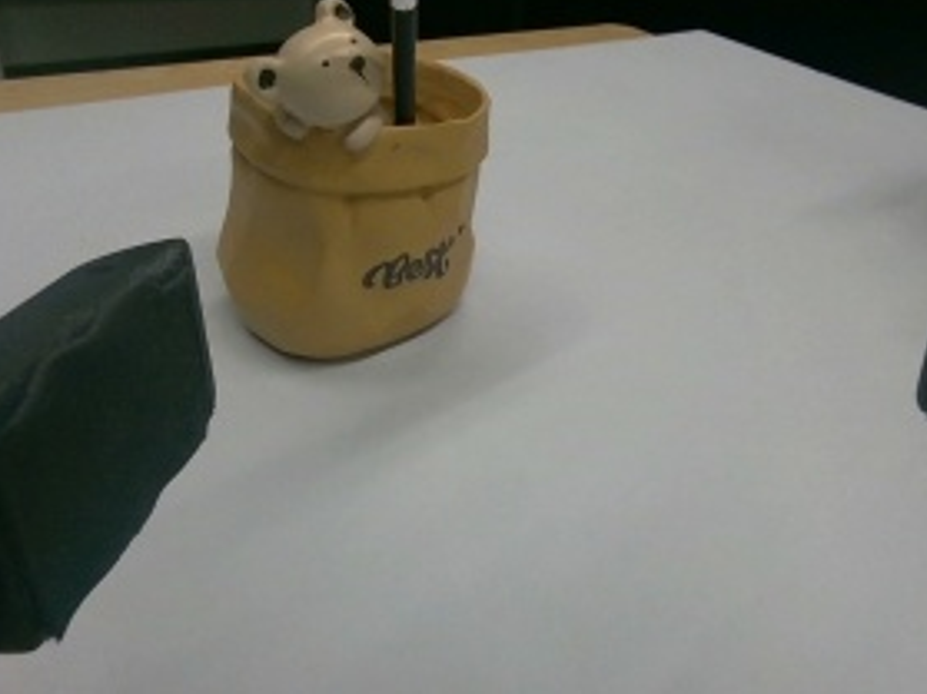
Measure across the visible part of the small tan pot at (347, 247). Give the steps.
Actual size ≈ 7.2 cm
Edge pixels: (232, 197), (470, 218)
Size in the image = √((470 - 232)² + (218 - 197)²) = 239 px
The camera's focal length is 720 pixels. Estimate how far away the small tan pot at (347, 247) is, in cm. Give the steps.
Depth = focal length × actual size / size in the image = 720 × 7.2 / 239 = 21.7 cm
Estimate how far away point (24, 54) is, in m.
1.483
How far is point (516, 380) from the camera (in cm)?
23.6
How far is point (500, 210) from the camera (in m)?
0.334
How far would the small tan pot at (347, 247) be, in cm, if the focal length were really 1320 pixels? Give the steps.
Depth = focal length × actual size / size in the image = 1320 × 7.2 / 239 = 39.8 cm
